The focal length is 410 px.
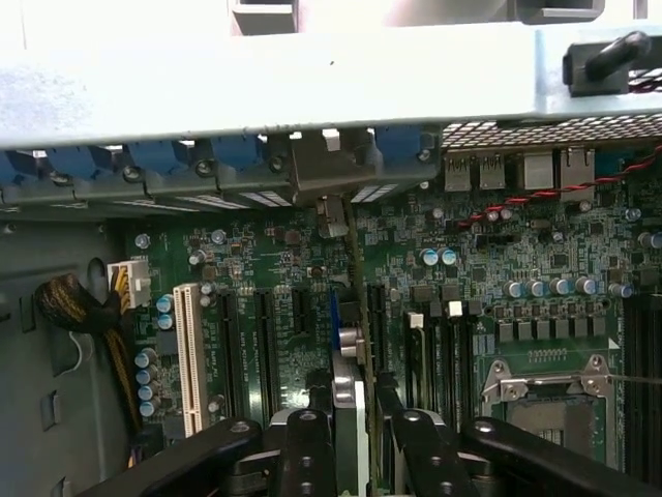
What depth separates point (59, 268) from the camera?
0.583 ft

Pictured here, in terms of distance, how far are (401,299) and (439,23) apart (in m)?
0.16

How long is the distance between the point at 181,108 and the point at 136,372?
0.19 meters

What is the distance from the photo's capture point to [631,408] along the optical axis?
229 millimetres

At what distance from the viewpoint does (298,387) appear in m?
0.23

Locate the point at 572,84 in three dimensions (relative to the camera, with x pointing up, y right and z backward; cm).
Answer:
(3.1, 4.4, -7.3)

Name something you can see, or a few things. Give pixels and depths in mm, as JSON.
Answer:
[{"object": "motherboard", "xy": [517, 258], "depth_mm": 224}, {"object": "blue slot latches", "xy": [155, 159], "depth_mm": 102}]

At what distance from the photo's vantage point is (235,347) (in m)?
0.22

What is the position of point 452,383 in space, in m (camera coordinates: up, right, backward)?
(-0.072, 0.068, -0.226)

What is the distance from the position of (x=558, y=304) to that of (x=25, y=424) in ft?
0.84

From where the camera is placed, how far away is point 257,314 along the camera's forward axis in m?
0.22

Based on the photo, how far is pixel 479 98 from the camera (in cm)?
7.3

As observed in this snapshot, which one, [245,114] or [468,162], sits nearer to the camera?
[245,114]

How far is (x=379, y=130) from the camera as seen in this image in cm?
10.1

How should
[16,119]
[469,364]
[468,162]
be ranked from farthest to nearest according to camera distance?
[469,364]
[468,162]
[16,119]

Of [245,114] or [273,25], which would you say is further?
[273,25]

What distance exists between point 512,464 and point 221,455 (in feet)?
0.22

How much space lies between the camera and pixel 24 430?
15.4 centimetres
